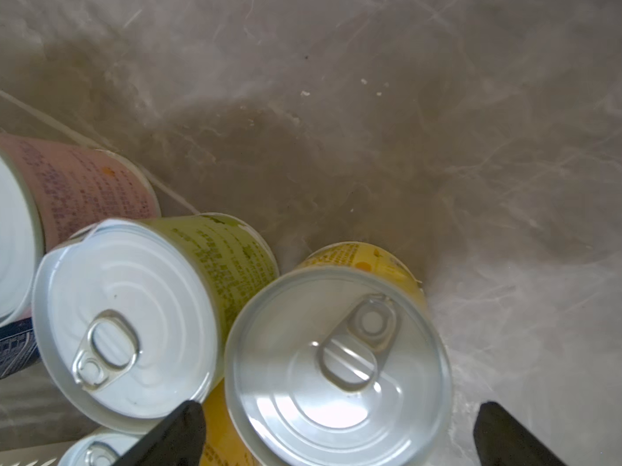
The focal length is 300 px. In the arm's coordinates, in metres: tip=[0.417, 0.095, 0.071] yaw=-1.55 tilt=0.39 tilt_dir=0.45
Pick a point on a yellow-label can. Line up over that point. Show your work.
Yellow-label can: pixel (337, 379)
Spot straight below the gripper: (338, 404)
Error right in the picture ~ -0.001 m
Error up in the picture ~ 0.009 m
Picture right, in the arm's axes = (cos(yaw), sin(yaw)) = (cos(-1.55), sin(-1.55)) = (0.021, -1.000)
Picture up, in the arm's axes = (-sin(yaw), cos(yaw)) = (1.000, 0.021)
Move = error right * picture right + error up * picture up = -0.001 * (0.021, -1.000) + 0.009 * (1.000, 0.021) = (0.009, 0.001) m
Goal = tip + move = (0.417, 0.095) + (0.009, 0.001) = (0.426, 0.096) m
Length of the move = sqrt(0.009**2 + 0.001**2) = 0.009 m
Already lined up (within 0.02 m)? 0.009 < 0.02, so yes
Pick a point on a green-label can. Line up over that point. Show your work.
Green-label can: pixel (122, 311)
Spot straight below the gripper: (338, 404)
Error right in the picture ~ -0.081 m
Error up in the picture ~ 0.027 m
Picture right, in the arm's axes = (cos(yaw), sin(yaw)) = (cos(-1.55), sin(-1.55)) = (0.021, -1.000)
Picture up, in the arm's axes = (-sin(yaw), cos(yaw)) = (1.000, 0.021)
Move = error right * picture right + error up * picture up = -0.081 * (0.021, -1.000) + 0.027 * (1.000, 0.021) = (0.025, 0.082) m
Goal = tip + move = (0.417, 0.095) + (0.025, 0.082) = (0.442, 0.177) m
Length of the move = sqrt(0.025**2 + 0.082**2) = 0.086 m
Already lined up (within 0.02 m)? 0.086 >= 0.02, so no
